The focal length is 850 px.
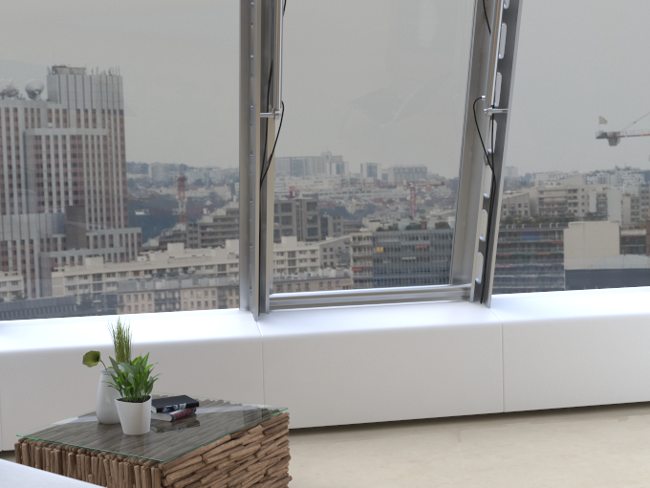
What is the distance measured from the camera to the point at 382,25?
5.20m

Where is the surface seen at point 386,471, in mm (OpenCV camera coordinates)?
(323, 1200, 4512)

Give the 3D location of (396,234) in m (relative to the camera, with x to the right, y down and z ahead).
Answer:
(0.47, -0.06, 5.68)

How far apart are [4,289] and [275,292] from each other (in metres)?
1.73

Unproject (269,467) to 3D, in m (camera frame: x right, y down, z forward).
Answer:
(-0.27, 1.06, 4.01)

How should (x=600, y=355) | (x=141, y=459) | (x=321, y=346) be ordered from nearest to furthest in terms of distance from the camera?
1. (x=141, y=459)
2. (x=321, y=346)
3. (x=600, y=355)

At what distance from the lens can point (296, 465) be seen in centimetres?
463

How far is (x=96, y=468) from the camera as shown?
11.6 ft

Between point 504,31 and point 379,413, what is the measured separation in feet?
8.20

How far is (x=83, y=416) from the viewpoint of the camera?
13.4 feet

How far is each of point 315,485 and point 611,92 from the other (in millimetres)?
3242

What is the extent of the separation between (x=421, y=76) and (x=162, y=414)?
2689 mm

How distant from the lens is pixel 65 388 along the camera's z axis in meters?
4.87

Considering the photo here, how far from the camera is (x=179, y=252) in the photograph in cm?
538

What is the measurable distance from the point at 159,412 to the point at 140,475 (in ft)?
1.97

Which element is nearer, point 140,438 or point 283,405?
point 140,438

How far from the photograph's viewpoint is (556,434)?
5.15 metres

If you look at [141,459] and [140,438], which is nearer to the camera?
[141,459]

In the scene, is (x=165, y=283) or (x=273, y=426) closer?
(x=273, y=426)

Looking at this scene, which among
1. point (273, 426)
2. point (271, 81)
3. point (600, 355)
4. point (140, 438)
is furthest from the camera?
point (600, 355)

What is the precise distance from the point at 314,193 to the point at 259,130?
0.71 metres

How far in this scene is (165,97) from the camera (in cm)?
505

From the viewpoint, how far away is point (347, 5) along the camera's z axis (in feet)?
16.8
